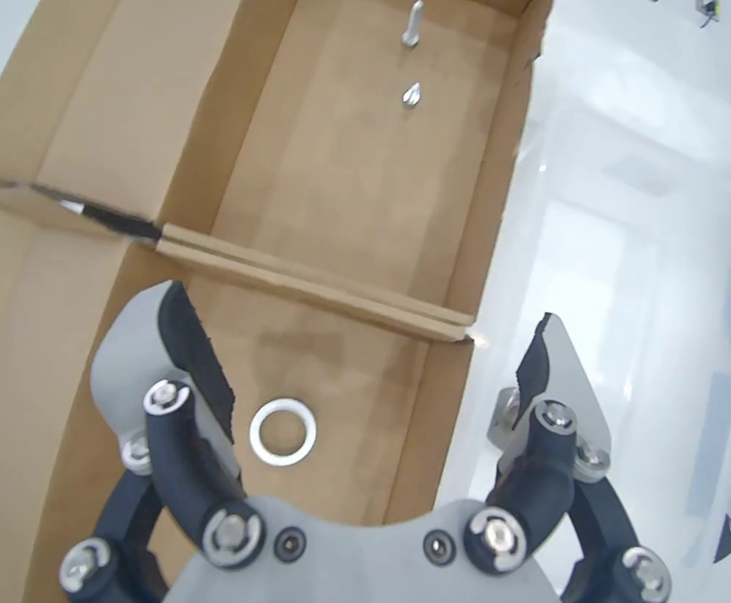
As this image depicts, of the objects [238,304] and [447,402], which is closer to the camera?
[447,402]

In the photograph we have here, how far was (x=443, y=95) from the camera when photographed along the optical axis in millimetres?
313

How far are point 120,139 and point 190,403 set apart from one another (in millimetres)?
271

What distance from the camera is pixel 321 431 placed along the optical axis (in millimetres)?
280

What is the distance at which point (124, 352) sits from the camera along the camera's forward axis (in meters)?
0.082

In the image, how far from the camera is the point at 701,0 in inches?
49.94

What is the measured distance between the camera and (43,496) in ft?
0.657

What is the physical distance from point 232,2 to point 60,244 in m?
0.227

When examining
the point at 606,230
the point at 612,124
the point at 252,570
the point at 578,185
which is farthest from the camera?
the point at 606,230

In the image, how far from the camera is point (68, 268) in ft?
0.814

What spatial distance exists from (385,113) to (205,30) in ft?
0.492

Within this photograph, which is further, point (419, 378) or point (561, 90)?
point (561, 90)

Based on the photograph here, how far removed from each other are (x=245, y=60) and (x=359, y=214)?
0.471 feet

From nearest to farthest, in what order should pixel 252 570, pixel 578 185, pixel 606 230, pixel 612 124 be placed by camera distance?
pixel 252 570, pixel 612 124, pixel 578 185, pixel 606 230

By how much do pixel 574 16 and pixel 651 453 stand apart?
0.441m

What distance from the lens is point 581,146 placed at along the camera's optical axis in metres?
0.254

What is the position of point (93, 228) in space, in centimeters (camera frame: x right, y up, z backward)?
(-17.8, 4.8, -22.3)

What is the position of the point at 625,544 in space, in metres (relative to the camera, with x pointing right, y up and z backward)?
(0.052, -0.049, -0.067)

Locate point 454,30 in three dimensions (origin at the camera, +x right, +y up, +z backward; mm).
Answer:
(83, 254, -318)

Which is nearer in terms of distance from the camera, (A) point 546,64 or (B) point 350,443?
(B) point 350,443

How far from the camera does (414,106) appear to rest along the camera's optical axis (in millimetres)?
310

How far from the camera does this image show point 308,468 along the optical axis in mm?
277

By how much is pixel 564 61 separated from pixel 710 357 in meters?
0.329
